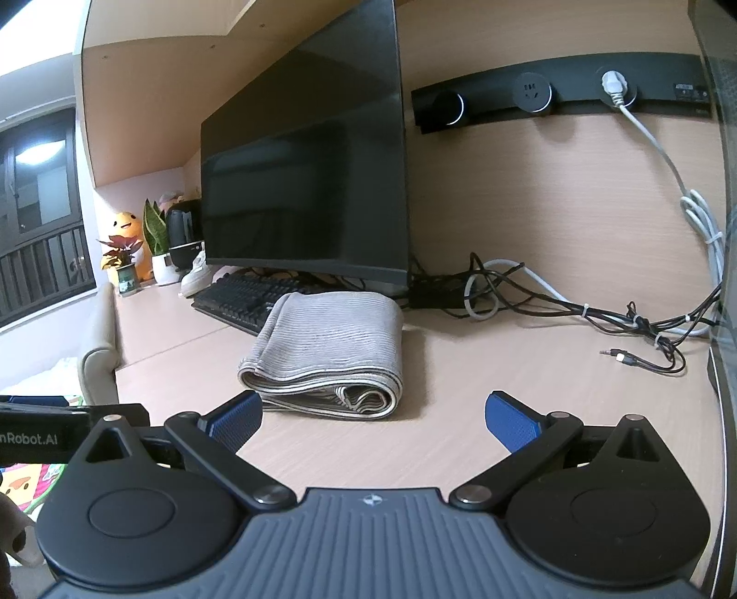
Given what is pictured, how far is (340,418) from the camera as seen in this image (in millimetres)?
297

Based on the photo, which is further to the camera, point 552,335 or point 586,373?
point 552,335

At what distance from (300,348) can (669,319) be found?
45.5 centimetres

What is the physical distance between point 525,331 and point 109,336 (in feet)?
2.559

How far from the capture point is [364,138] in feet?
1.245

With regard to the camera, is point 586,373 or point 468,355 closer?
point 586,373

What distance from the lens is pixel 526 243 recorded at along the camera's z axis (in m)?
0.458

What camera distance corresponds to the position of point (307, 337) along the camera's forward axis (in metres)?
0.344

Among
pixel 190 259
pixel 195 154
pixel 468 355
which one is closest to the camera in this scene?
pixel 468 355

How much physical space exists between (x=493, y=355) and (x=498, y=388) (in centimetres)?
6.6

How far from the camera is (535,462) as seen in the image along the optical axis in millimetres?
64

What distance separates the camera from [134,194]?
1.702 m

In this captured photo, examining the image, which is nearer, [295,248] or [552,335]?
[552,335]

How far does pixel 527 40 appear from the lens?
0.332 metres

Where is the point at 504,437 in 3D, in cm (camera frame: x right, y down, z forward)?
(4.5, 4.4, 11.0)

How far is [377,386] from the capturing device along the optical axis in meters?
0.275

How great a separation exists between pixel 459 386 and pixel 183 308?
0.769 m

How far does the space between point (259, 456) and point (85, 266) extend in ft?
14.166

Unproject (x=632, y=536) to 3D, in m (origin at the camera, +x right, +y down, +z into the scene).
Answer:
(0.042, 0.036, 0.035)

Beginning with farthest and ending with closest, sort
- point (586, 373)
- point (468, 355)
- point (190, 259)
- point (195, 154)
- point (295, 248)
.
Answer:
1. point (195, 154)
2. point (190, 259)
3. point (295, 248)
4. point (468, 355)
5. point (586, 373)

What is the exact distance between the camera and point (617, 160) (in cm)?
32.7

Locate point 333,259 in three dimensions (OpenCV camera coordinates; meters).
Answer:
(-0.059, -0.071, 0.465)

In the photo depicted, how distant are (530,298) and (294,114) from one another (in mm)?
463
